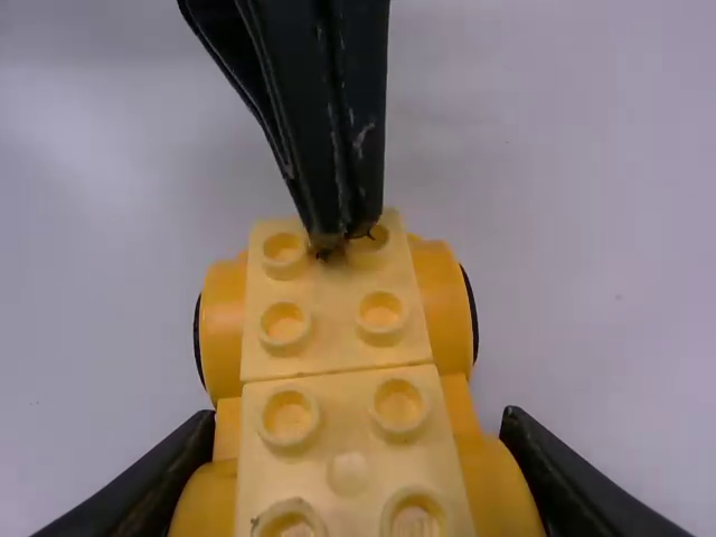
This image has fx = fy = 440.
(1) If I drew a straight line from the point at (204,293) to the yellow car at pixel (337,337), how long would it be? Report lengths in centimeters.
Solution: 3.4 cm
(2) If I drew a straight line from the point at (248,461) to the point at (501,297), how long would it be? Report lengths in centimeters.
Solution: 8.7 cm
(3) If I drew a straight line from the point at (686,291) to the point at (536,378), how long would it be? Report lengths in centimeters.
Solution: 5.6 cm
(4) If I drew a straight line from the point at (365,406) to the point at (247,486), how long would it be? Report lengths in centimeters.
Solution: 2.1 cm
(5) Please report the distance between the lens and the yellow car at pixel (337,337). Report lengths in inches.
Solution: 3.1 in
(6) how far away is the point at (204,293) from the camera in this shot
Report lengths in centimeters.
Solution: 9.4 cm
